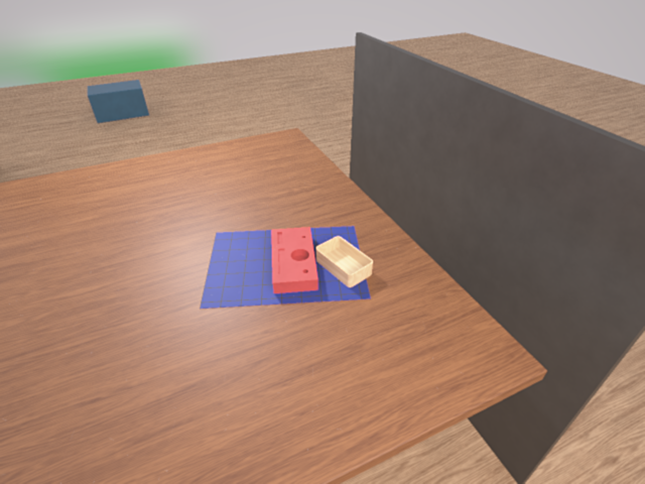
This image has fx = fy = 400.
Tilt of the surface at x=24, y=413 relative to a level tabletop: 0 deg
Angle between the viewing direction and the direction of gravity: 51 deg
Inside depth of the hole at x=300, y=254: 18 mm
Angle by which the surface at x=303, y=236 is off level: 0 deg
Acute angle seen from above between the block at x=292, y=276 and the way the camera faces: 6 deg
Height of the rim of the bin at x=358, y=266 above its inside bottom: 32 mm
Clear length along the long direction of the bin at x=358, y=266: 109 mm
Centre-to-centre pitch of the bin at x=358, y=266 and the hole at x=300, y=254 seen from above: 92 mm
